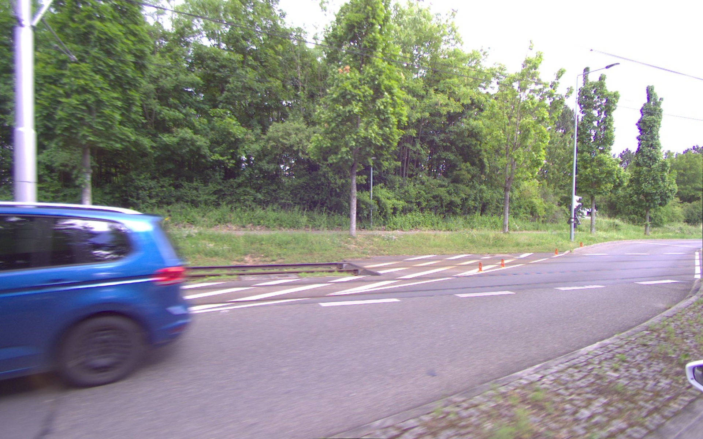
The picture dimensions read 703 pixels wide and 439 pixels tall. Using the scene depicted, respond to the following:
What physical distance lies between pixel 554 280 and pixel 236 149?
48.7ft

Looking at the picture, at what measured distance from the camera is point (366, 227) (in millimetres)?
20234

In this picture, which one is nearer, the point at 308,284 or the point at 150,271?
the point at 150,271

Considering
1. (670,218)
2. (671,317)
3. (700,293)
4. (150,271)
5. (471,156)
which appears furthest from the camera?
(670,218)

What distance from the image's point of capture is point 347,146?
14.4 meters

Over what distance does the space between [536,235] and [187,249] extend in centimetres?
2147

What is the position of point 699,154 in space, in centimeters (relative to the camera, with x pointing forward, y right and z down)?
(7370, 7067, -1326)

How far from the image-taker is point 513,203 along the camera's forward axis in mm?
29650

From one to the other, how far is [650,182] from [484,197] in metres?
17.7

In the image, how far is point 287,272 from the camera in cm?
986

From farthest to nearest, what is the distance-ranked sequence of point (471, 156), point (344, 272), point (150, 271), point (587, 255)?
point (471, 156) > point (587, 255) > point (344, 272) > point (150, 271)

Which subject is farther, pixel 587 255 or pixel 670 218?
pixel 670 218

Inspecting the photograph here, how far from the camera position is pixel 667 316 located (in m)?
5.36

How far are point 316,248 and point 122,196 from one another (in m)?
10.7

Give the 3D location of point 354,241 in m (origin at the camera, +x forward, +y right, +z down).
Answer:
(15.66, 0.03, 0.80)

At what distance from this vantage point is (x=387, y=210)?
2230cm

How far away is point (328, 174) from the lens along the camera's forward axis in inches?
792

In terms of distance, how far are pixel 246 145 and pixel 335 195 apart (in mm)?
5571

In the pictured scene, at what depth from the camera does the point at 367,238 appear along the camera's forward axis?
636 inches

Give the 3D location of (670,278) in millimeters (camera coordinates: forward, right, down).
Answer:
(10013, 8792, 1506)

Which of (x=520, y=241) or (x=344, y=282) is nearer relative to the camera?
(x=344, y=282)

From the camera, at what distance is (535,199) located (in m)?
30.9

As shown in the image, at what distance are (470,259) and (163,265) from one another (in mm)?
11605
